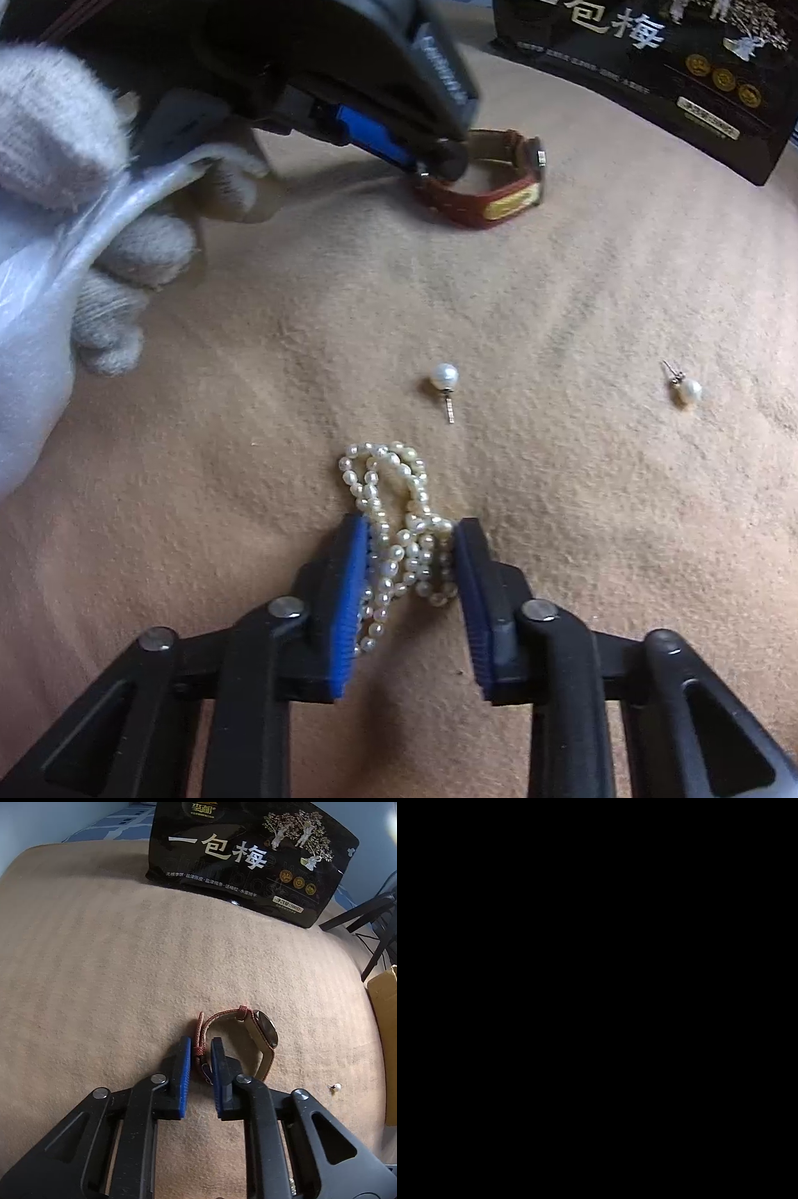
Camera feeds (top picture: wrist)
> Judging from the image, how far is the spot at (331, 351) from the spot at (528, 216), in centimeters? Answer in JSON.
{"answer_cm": 10.4}
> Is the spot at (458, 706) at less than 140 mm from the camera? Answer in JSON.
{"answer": true}
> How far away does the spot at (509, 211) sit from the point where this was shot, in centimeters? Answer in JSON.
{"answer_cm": 16.1}
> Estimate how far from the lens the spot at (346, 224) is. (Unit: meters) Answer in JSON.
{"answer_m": 0.170}
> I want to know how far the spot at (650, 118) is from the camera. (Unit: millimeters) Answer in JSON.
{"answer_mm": 213}
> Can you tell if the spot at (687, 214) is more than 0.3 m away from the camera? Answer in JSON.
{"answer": false}
